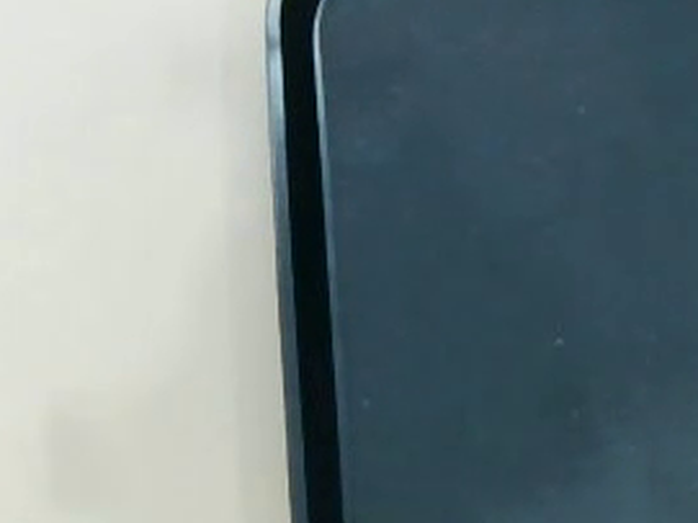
Question: How far is pixel column 137, row 498 from me, looking through this camera in millimeters? Leave out the unit.
Answer: 263

Question: Less than 200 millimetres between the lens and pixel column 369, row 225? True or false?
Answer: False.

Question: distance from camera to pixel column 168, row 16 in millimeters? Leave out the unit.
Answer: 309

Question: Is distance camera to pixel column 534, row 380 smaller than 700 millimetres? True or false?
Answer: True.

Question: What depth does the camera see pixel column 266, row 364 at in millimeters? Leave out the unit.
Answer: 276

Question: Has pixel column 186, row 11 got more than 600 millimetres of space between it and the camera? True or false?
Answer: False.

